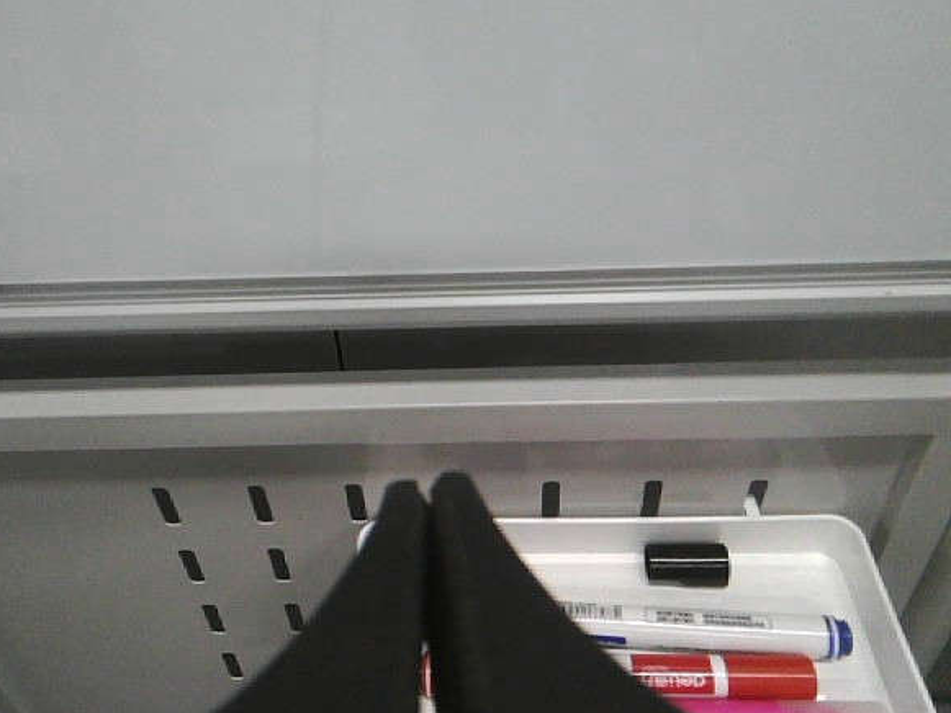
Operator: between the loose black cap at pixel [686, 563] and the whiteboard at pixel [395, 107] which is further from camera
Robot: loose black cap
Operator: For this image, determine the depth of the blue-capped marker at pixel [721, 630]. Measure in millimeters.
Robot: 301
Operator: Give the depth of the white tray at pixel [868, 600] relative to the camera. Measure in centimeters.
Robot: 30.9
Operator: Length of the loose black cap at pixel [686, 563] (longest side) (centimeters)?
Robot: 3.2
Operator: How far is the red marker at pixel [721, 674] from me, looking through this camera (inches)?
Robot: 11.3
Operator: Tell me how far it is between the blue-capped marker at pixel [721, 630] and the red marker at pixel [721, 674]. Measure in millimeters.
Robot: 18
